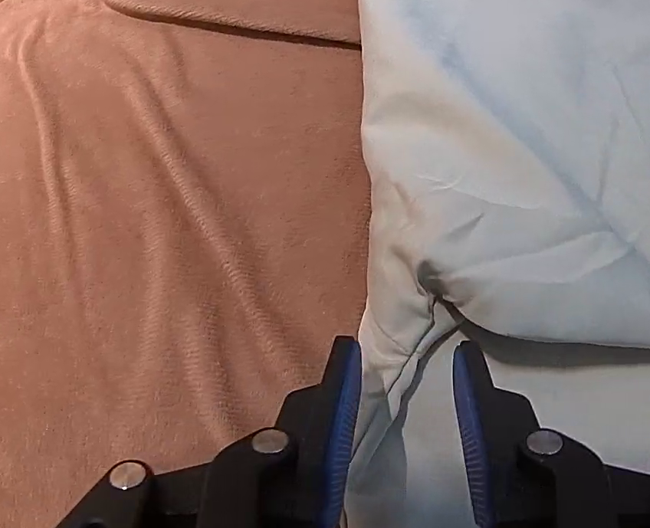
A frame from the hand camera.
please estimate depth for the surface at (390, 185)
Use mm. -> Maybe 165 millimetres.
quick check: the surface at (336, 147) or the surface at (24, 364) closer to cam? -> Looks like the surface at (24, 364).
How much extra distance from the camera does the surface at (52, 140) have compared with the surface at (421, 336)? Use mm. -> Around 62 millimetres deeper.
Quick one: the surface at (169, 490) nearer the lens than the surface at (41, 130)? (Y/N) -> Y.
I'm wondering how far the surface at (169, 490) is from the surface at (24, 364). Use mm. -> Approximately 120 millimetres.
